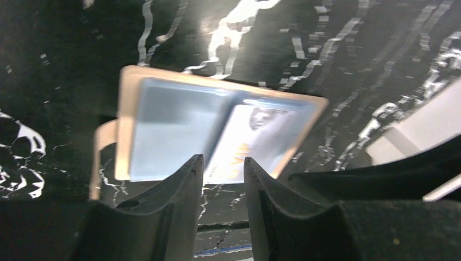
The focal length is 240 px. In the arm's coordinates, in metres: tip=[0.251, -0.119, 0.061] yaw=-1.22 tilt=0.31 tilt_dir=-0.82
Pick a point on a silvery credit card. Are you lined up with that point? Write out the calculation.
Silvery credit card: pixel (255, 138)
Spot straight below the gripper: (207, 121)
Error right in the image ≈ 0.041 m
Error up in the image ≈ -0.029 m
Image right, in the arm's axes = (cos(yaw), sin(yaw)) = (cos(-1.22), sin(-1.22)) = (0.344, -0.939)
Image up, in the arm's axes = (-sin(yaw), cos(yaw)) = (0.939, 0.344)
Move = error right * image right + error up * image up = 0.041 * (0.344, -0.939) + (-0.029) * (0.939, 0.344) = (-0.013, -0.048) m
Goal = tip + move = (0.251, -0.119) + (-0.013, -0.048) = (0.238, -0.167) m
Length of the move = sqrt((-0.013)^2 + (-0.048)^2) = 0.050 m
Lined up (within 0.02 m)? 0.050 >= 0.02, so no
